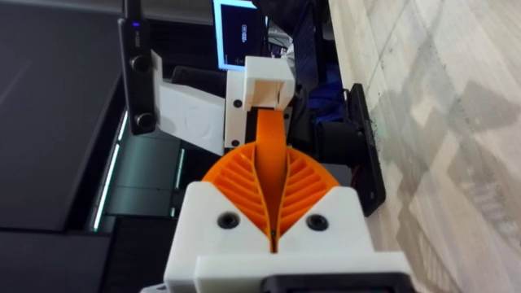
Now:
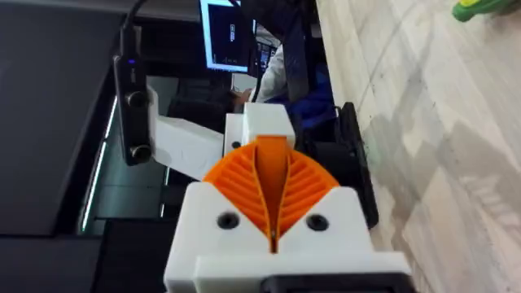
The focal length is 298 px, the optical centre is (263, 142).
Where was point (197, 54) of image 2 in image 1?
[208, 57]
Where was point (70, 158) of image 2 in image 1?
[83, 155]
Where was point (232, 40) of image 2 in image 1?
[244, 40]
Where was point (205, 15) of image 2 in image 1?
[218, 15]
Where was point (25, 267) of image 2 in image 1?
[37, 261]
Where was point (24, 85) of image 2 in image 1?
[42, 85]
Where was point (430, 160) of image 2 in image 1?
[439, 125]
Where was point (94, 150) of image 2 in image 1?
[106, 149]
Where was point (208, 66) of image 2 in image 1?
[220, 67]
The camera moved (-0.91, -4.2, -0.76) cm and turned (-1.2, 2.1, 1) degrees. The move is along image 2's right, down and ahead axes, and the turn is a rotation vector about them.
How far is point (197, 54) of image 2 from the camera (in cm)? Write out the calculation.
In image 1: (208, 57)
Lens distortion: small
Without the rotation = (208, 57) rotated by (1.2, -2.1, -1) degrees = (195, 51)
Parallax in y = 51 − 54 = -3 px, too small to triangulate
Depth ≈ 353.8 cm
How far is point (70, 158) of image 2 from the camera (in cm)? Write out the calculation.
In image 1: (83, 155)
Lens distortion: small
Without the rotation = (83, 155) rotated by (1.2, -2.1, -1) degrees = (68, 152)
Parallax in y = 152 − 158 = -6 px, too small to triangulate
Depth ≈ 242.6 cm
